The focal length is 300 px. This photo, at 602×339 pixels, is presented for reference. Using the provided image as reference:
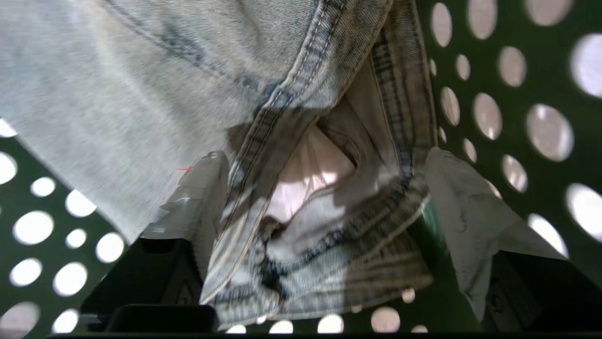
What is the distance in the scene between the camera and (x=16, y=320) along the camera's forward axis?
0.529 feet

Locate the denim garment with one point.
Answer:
(301, 156)

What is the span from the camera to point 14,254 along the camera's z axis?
0.163 m

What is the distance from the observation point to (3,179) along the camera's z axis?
0.165 meters
